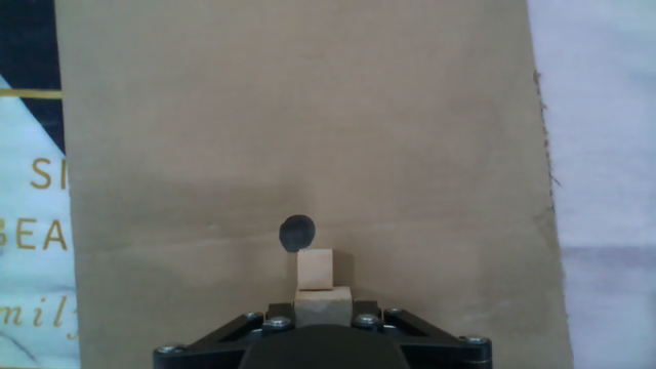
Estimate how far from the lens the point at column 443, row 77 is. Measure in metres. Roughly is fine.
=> Around 0.28 metres
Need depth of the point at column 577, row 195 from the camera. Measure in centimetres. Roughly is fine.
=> Around 28 centimetres
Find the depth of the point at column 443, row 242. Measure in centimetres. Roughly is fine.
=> Around 28 centimetres
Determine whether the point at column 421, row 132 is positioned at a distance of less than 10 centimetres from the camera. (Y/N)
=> N
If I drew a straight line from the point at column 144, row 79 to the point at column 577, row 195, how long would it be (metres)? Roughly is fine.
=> Around 0.27 metres
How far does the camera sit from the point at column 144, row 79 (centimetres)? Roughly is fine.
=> Around 28 centimetres
